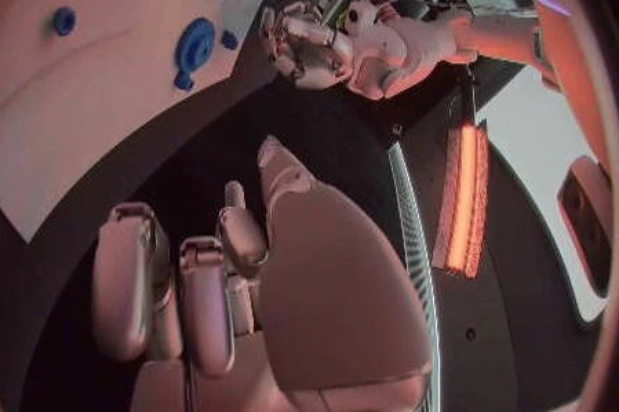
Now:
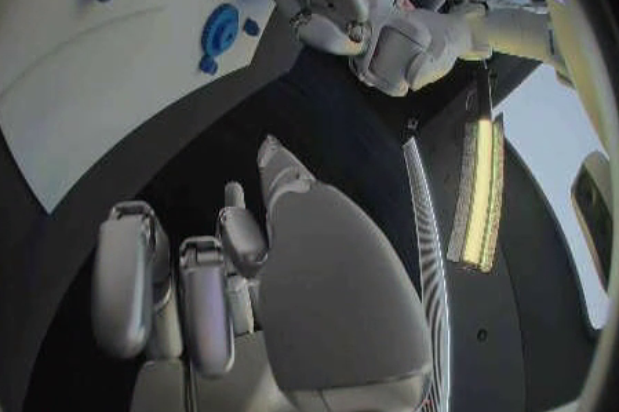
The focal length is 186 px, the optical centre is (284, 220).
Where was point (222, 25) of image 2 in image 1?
[197, 40]
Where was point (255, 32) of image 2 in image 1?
[233, 45]
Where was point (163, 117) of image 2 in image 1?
[138, 137]
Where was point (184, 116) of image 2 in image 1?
[160, 133]
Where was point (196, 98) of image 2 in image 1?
[173, 115]
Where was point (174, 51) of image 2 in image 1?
[145, 71]
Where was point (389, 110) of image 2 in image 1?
[373, 117]
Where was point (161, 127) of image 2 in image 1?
[137, 146]
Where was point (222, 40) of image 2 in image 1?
[197, 56]
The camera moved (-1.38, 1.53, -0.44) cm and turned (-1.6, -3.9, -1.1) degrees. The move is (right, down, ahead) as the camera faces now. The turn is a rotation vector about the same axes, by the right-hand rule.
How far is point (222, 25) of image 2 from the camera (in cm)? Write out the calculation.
Match in image 1: (197, 40)
Lens distortion: too large to triangulate
Estimated depth ~ 17.3 cm
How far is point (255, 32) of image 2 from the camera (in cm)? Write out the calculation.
Match in image 1: (233, 45)
Lens distortion: too large to triangulate
Estimated depth ~ 23.6 cm
